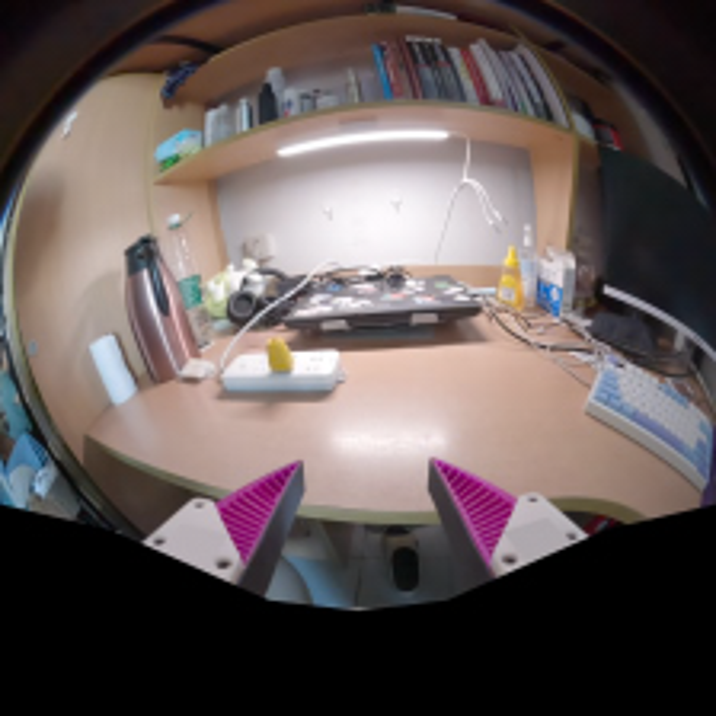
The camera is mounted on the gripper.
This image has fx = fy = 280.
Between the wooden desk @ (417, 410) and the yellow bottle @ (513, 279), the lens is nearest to the wooden desk.
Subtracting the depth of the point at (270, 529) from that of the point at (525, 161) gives 0.533 m.
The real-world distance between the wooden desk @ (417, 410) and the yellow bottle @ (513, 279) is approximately 0.423 m.
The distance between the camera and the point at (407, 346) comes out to 0.475 m.
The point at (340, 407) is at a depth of 0.350 m.
